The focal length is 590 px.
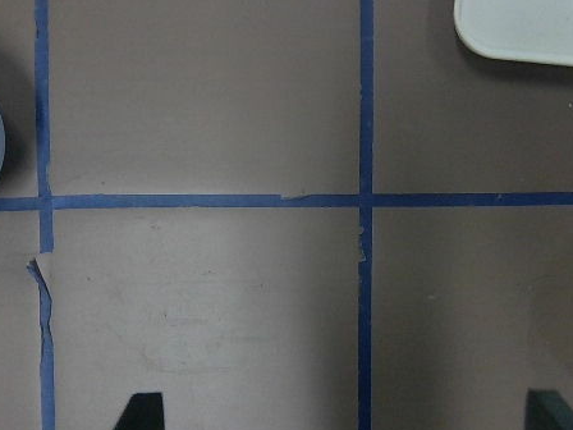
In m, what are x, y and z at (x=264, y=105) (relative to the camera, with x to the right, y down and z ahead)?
(-0.017, -0.082, 0.441)

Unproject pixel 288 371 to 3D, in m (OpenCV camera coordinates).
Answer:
(0.002, 0.119, 0.456)

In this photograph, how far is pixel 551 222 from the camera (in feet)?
1.47

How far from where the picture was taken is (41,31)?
1.427ft

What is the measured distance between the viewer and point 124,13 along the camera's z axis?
1.425 ft

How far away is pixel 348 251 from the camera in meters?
0.45

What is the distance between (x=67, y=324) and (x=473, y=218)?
31.7cm

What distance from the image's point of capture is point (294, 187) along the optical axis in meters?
0.45

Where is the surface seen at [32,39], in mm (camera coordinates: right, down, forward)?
(-187, -130, 435)

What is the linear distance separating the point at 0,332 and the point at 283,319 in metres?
0.21

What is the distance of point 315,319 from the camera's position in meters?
0.45

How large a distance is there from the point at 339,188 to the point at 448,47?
0.436 feet

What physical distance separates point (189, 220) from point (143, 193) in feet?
0.13

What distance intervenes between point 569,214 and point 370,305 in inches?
6.55

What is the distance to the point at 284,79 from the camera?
1.441 ft

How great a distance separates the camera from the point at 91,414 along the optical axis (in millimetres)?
457

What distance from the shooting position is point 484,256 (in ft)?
1.48

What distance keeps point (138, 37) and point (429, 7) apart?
0.711 ft
